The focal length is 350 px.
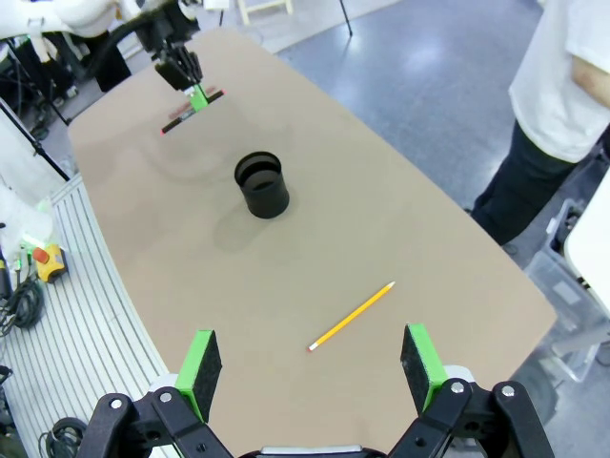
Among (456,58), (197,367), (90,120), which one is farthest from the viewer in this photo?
(456,58)

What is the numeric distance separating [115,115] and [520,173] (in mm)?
1216

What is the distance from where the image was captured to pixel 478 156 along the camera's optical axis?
69.12 inches

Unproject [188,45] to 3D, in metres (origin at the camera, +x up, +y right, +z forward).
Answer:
(0.605, -0.370, 0.927)

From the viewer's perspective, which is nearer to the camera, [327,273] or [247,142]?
[327,273]

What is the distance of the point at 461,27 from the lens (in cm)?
229.2

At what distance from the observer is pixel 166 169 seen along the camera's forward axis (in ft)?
2.364

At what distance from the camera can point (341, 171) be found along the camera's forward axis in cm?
66.9

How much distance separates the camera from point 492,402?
0.274ft

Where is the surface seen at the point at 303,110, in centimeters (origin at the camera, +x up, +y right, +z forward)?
(28.9, -0.5, 74.6)

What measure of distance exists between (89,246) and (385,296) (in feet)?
2.561

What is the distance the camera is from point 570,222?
131.4cm

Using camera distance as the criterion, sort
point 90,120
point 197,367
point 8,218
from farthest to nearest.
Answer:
point 90,120, point 8,218, point 197,367

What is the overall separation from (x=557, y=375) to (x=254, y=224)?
60.24 inches

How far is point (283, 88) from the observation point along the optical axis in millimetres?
785

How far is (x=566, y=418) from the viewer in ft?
3.634

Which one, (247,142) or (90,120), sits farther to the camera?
(90,120)

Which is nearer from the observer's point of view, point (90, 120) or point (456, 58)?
point (90, 120)

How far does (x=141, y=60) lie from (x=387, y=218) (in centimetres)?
277.8

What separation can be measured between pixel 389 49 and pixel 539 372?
2.231 metres

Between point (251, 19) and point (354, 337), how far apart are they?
9.441 ft

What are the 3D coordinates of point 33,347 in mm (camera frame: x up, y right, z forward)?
(-304, -753, 709)

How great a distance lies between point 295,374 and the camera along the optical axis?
521mm
